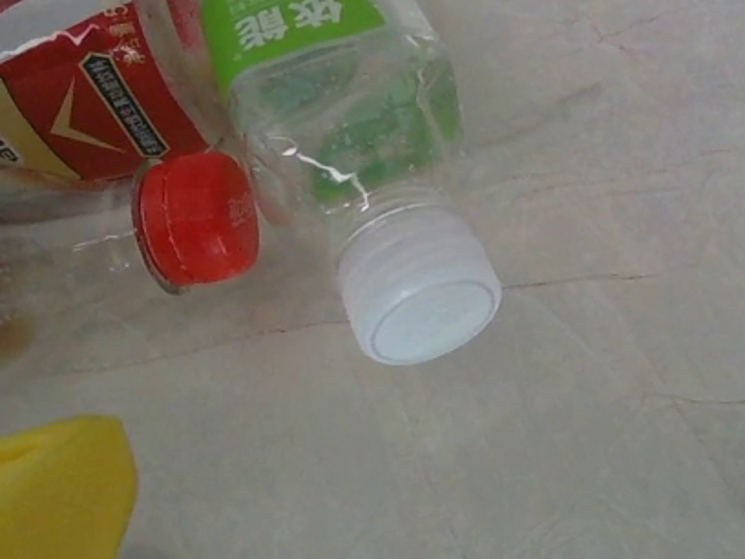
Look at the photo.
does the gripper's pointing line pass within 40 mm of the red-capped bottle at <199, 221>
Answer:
nope
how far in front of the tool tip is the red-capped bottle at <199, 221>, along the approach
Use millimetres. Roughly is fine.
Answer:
68 mm
